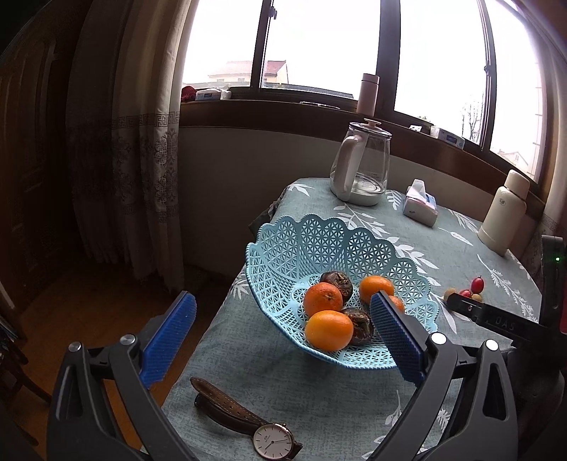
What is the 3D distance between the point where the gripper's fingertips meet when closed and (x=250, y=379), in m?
0.098

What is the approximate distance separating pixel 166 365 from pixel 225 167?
855mm

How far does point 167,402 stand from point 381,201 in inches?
24.02

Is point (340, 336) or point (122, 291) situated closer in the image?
point (340, 336)

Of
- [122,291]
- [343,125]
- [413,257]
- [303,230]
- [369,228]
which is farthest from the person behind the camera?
[122,291]

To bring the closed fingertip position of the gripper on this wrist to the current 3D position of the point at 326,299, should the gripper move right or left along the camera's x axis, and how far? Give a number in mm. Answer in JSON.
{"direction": "right", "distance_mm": 42}

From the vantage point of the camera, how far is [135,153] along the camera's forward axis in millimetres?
750

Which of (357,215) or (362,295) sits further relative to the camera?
(357,215)

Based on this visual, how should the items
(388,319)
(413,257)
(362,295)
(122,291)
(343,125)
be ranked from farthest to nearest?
(122,291) → (343,125) → (413,257) → (362,295) → (388,319)

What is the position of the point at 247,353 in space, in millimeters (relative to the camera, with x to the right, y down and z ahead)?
(-30, 109, 174)

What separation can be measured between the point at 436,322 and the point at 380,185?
377 millimetres

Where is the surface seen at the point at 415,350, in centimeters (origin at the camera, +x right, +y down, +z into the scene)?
(5.0, 4.4, 6.2)

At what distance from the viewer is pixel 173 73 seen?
0.598 meters

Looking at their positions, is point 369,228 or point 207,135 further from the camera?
point 207,135

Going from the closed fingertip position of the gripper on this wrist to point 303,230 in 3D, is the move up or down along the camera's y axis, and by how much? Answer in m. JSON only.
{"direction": "up", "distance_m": 0.038}

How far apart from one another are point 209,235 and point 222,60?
2.785ft

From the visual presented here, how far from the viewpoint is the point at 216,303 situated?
1.037 metres

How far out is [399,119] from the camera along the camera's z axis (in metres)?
0.713

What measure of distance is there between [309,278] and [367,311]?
8.4 cm

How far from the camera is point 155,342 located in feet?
0.218

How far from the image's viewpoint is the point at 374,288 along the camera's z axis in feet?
0.749

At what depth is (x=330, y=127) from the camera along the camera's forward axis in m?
0.681

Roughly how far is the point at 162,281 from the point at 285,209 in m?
1.024

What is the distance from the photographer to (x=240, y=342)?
183 mm

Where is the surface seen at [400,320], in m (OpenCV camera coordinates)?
(0.052, 0.039, 0.080)

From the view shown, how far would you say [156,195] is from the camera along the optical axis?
0.783m

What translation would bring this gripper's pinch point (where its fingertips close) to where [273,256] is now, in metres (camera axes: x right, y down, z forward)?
(-0.009, -0.007, 0.117)
